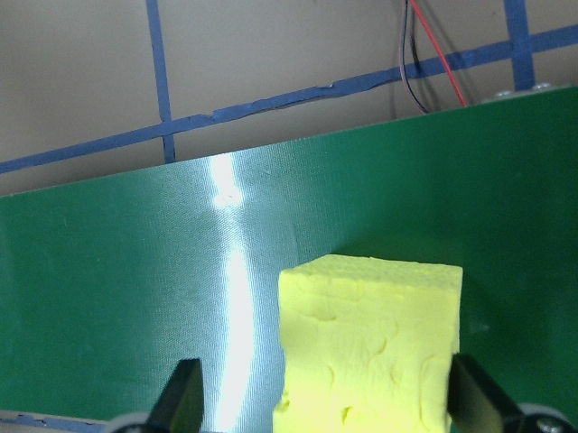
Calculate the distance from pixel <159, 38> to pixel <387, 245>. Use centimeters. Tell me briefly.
Measured in 3D, the distance from pixel <159, 38> to pixel <387, 245> is 24.1 cm.
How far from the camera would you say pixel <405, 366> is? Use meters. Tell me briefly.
Pixel <405, 366> appears at a camera distance of 0.136 m.
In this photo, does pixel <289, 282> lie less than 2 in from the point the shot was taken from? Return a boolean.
False
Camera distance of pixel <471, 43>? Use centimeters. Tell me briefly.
In camera coordinates, pixel <471, 43> has a depth of 23.6 cm.
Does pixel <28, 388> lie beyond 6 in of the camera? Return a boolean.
True
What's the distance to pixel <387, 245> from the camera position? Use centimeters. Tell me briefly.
The distance between the lens and pixel <387, 245> is 18.8 cm.
